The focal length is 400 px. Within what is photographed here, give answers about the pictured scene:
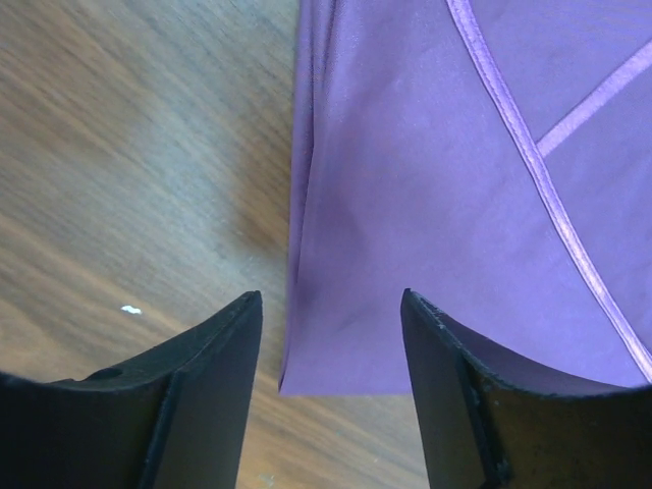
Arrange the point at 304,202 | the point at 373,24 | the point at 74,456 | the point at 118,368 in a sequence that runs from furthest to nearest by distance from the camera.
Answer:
the point at 304,202 > the point at 373,24 > the point at 118,368 > the point at 74,456

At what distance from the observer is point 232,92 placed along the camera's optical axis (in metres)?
0.159

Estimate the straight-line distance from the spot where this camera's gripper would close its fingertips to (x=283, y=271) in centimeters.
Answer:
5.0

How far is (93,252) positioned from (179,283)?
0.040 meters

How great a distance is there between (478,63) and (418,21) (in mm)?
30

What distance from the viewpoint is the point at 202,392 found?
8.6 cm

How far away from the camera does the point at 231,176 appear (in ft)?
0.565

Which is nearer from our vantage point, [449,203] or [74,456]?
[74,456]

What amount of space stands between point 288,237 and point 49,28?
0.119 metres

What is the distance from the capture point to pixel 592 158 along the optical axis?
0.186 metres

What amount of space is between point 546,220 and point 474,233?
0.037 m

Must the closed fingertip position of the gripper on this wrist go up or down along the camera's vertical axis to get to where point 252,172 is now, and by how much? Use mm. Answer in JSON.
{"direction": "up", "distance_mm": 52}

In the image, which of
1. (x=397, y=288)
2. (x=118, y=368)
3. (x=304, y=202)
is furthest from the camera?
(x=397, y=288)

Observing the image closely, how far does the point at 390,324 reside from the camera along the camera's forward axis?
0.212 m

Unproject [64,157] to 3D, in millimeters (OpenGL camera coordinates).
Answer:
(-110, 38, -162)

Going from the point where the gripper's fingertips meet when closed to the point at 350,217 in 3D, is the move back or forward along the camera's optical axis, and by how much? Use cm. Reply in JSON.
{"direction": "forward", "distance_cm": 3.4}

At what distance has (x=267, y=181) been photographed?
175 millimetres

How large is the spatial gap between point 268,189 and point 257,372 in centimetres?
10.1

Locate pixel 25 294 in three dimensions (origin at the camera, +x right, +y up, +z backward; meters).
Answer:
(-0.143, -0.020, -0.184)

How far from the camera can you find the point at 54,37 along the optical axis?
14.5cm

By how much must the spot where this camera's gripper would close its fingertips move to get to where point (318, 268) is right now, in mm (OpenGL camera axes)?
(-6, 10, -43)

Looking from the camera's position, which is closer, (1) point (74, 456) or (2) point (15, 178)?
(1) point (74, 456)

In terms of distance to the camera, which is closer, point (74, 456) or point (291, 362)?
point (74, 456)

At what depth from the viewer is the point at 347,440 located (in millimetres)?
244

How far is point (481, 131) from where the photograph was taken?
0.575 ft

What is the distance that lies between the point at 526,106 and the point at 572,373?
166mm

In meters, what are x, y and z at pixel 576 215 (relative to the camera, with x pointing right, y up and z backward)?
(0.120, 0.018, -0.198)
